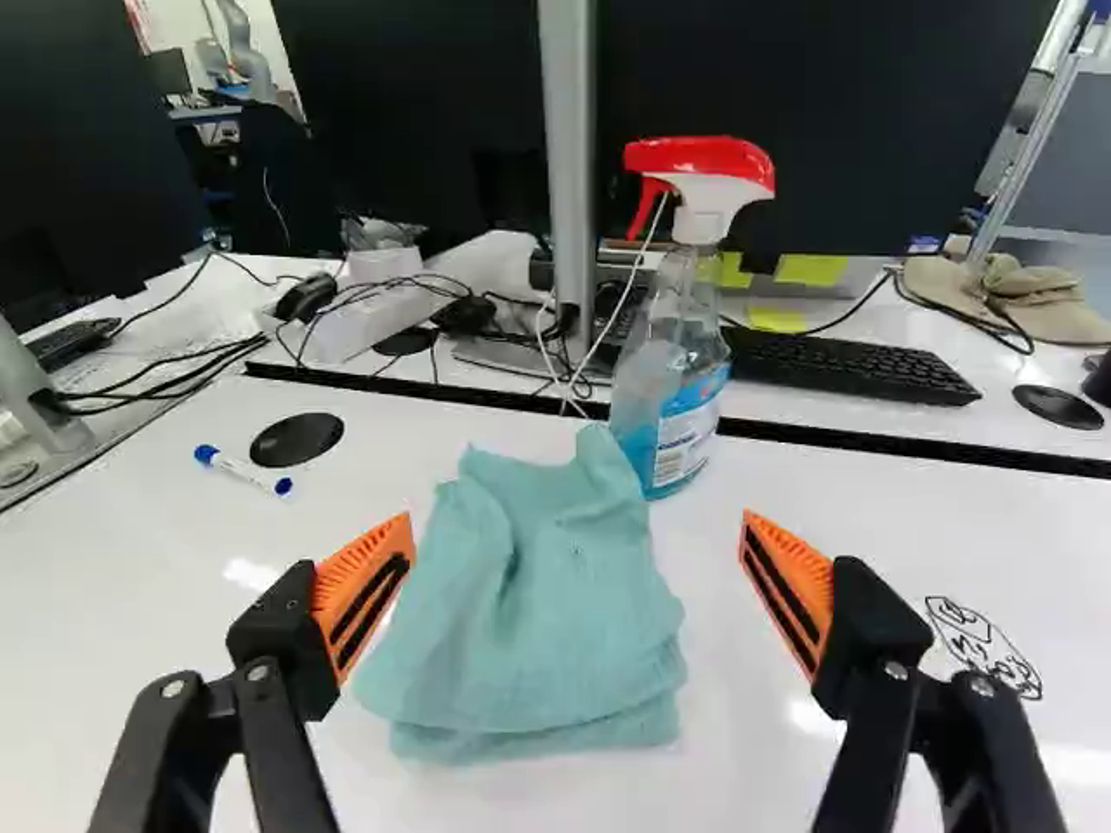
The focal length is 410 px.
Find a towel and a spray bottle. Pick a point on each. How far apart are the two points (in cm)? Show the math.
Towel: pixel (519, 608), depth ≈ 26.2 cm
Spray bottle: pixel (669, 382), depth ≈ 30.4 cm
Offset in the image plane ≈ 18.2 cm
Depth offset = 30.4 − 26.2 = 4.2 cm
Total distance = √(offset in the image plane² + depth offset²) = √(18.2² + 4.2²) = 18.7 cm
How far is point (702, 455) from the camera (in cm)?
36.9
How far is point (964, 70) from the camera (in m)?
0.35
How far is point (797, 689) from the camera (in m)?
0.25
